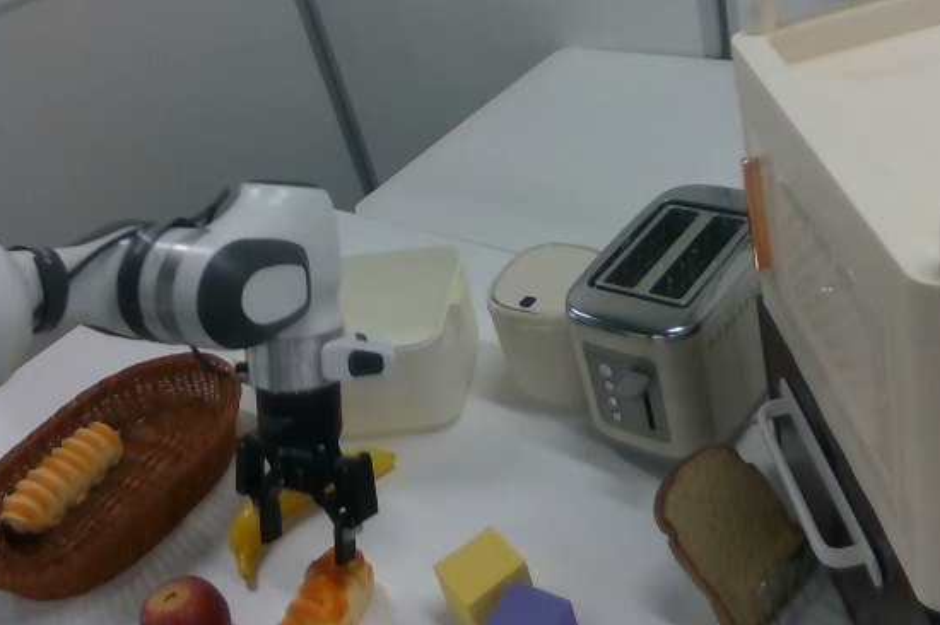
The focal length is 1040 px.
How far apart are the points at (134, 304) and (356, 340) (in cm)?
19.5
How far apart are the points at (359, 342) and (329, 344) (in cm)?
3.2
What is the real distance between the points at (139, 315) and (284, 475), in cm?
22.0
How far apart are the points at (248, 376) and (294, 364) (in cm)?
5.1
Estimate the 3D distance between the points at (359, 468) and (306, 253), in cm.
20.0
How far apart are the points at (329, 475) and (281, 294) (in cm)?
19.4
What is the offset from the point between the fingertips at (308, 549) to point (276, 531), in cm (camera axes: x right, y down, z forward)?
-3.6, -1.0, 2.3
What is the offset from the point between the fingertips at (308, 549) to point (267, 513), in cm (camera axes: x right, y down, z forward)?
-4.1, -3.1, 1.1
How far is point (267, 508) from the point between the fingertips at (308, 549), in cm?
5.6
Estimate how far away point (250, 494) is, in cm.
99.0
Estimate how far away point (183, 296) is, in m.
0.80
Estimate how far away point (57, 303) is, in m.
0.80
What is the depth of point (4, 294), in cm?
62.6
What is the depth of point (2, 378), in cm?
64.0
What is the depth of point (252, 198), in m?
0.87
